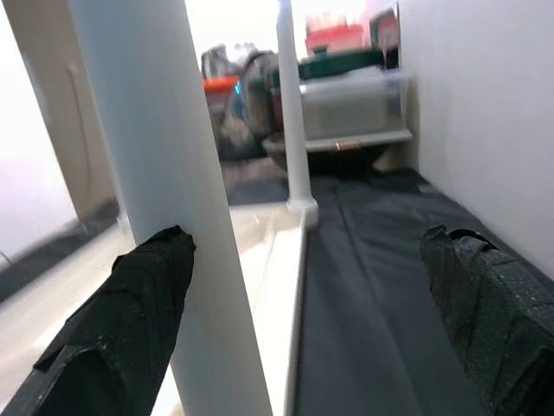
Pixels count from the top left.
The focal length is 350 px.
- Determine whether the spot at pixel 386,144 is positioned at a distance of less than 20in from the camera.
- No
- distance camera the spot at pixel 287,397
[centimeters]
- Estimated at 28cm.
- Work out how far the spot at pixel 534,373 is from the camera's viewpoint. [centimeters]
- The depth is 6cm.
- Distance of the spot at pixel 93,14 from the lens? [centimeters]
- Estimated at 9cm.
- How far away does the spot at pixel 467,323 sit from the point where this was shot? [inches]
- It's about 3in away.
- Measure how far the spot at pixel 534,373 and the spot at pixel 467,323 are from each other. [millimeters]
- That's roughly 17mm.
